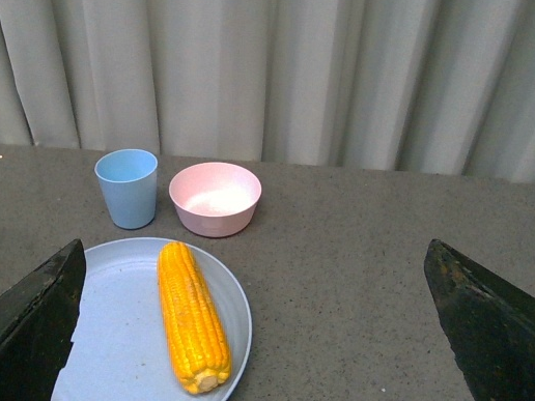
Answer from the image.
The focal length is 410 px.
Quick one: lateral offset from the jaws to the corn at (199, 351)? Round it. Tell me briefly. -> Measured left/right from the fingertips, the corn at (199, 351) sits 2cm left.
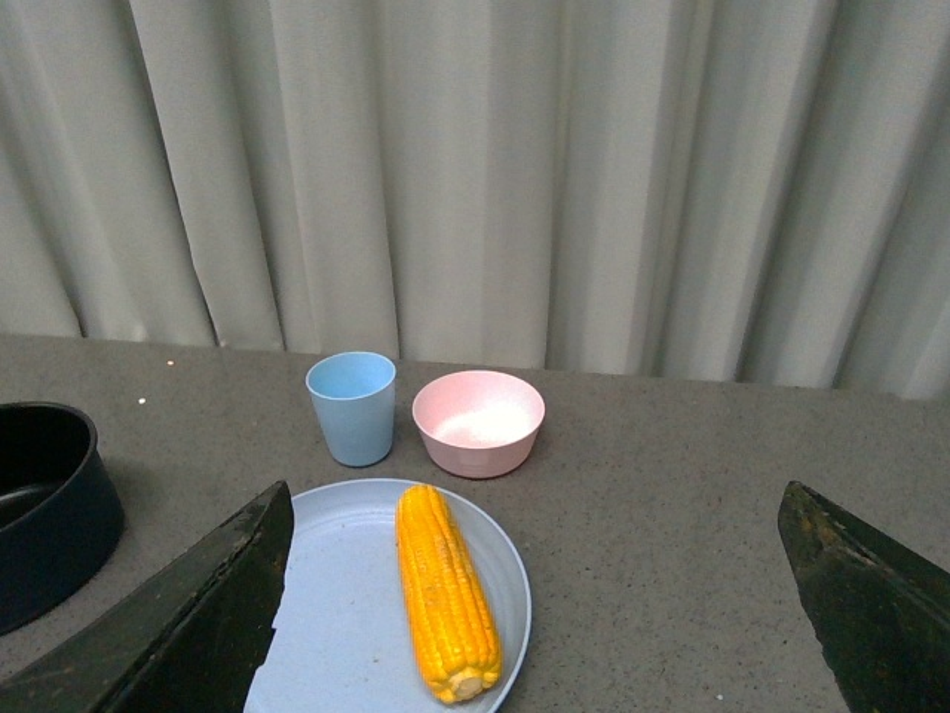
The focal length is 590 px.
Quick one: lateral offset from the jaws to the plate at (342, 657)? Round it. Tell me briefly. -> Measured left/right from the fingertips, the plate at (342, 657) sits 9cm left.
